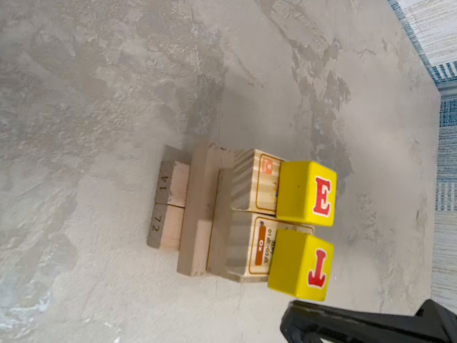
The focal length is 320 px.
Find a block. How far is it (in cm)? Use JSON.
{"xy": [307, 193], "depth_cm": 16.1}
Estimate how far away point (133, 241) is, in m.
0.190
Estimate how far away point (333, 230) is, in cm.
37.3
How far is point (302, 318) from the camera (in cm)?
16.7
